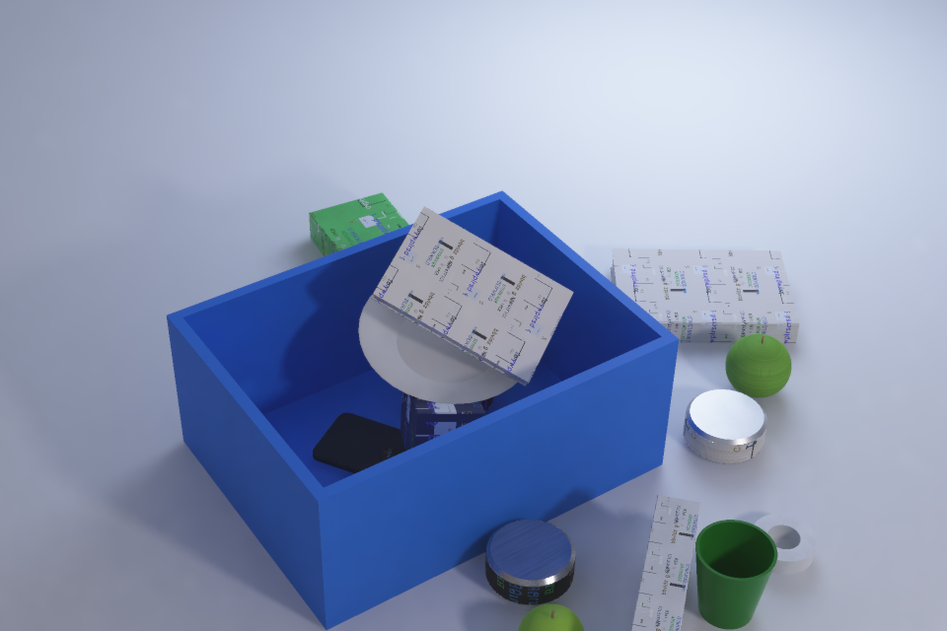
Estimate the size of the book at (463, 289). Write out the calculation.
Actual span ~ 17.4 cm
Edge pixels: (398, 252), (550, 339)
Apparent span = sqrt((550 - 398)**2 + (339 - 252)**2) = 175 px
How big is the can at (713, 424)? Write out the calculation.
Actual span ~ 8.3 cm
Edge pixels: (685, 420), (765, 433)
Apparent span = sqrt((765 - 685)**2 + (433 - 420)**2) = 81 px
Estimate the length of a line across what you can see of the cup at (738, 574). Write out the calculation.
Actual span ~ 6.6 cm
Edge pixels: (696, 574), (770, 574)
Apparent span = 770 - 696 = 74 px
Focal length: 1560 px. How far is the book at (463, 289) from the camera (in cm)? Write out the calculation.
Depth = focal length * actual span / apparent span = 1560 * 17.4 / 175 = 155.1 cm
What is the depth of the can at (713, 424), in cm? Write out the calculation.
Depth = focal length * actual span / apparent span = 1560 * 8.3 / 81 = 159.9 cm
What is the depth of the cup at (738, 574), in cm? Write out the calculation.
Depth = focal length * actual span / apparent span = 1560 * 6.6 / 74 = 139.1 cm
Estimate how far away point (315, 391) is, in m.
1.68
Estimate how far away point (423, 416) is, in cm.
147.6
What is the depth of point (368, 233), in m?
1.85
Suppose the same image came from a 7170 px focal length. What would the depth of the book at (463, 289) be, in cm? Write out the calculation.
Depth = focal length * actual span / apparent span = 7170 * 17.4 / 175 = 712.9 cm
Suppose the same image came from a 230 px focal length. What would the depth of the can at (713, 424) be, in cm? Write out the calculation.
Depth = focal length * actual span / apparent span = 230 * 8.3 / 81 = 23.6 cm
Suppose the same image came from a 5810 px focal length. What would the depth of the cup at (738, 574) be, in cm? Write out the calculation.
Depth = focal length * actual span / apparent span = 5810 * 6.6 / 74 = 518.2 cm
